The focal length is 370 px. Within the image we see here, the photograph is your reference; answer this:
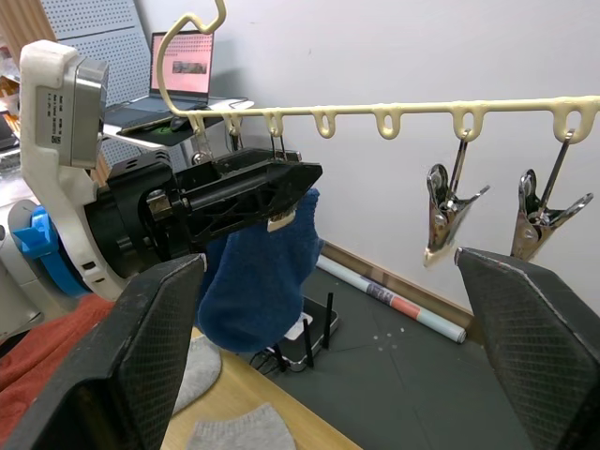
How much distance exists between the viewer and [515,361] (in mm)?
78

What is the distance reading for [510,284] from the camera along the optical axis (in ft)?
0.262

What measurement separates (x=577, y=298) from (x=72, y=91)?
0.557 ft

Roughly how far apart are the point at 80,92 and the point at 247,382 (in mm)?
339

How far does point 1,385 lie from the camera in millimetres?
392

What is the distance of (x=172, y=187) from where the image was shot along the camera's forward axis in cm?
17.0

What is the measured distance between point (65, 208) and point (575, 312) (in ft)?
0.565

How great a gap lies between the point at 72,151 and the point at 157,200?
38 millimetres

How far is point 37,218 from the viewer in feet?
0.559

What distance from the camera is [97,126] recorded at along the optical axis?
0.148m

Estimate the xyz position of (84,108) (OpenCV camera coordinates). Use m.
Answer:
(-0.085, -0.045, 0.143)

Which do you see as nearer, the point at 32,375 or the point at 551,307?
the point at 551,307

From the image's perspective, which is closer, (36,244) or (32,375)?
(36,244)

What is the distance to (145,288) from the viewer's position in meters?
0.076

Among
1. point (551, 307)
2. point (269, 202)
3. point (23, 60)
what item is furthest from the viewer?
point (269, 202)

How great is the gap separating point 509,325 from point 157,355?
0.075 metres

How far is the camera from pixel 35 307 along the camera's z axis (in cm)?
17.3

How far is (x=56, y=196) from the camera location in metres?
0.148

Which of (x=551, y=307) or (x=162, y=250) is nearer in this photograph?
(x=551, y=307)

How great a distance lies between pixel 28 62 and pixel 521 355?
175 mm

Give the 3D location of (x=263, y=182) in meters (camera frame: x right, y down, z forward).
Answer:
(-0.017, -0.019, 0.174)

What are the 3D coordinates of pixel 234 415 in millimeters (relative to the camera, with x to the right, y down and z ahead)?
(-65, 193, 361)

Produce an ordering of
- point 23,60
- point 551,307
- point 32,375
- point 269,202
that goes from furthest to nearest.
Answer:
point 32,375, point 269,202, point 23,60, point 551,307
